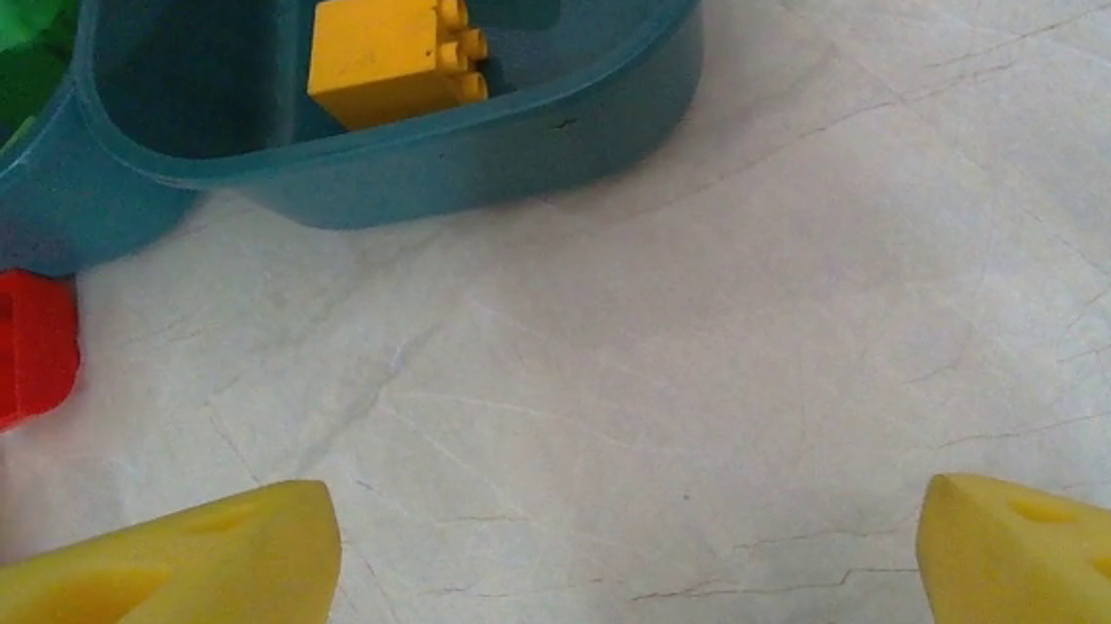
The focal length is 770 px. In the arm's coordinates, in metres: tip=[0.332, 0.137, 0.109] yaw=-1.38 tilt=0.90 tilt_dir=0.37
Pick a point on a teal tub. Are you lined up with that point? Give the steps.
Teal tub: at (586, 140)
Spot straight below the gripper: (717, 541)
Gap right in the image ≈ -0.022 m
Gap up in the image ≈ 0.091 m
Image right, in the arm's axes = (cos(yaw), sin(yaw)) = (cos(-1.38), sin(-1.38)) = (0.190, -0.982)
Image up, in the arm's axes = (-sin(yaw), cos(yaw)) = (0.982, 0.190)
Move = gap right · image right + gap up · image up = -0.022 · (0.190, -0.982) + 0.091 · (0.982, 0.190) = (0.085, 0.039) m
Goal = tip + move = (0.332, 0.137) + (0.085, 0.039) = (0.417, 0.176) m
Distance to move = √(0.085² + 0.039²) = 0.094 m
Lined up (within 0.02 m)? 0.094 ≥ 0.02, so no
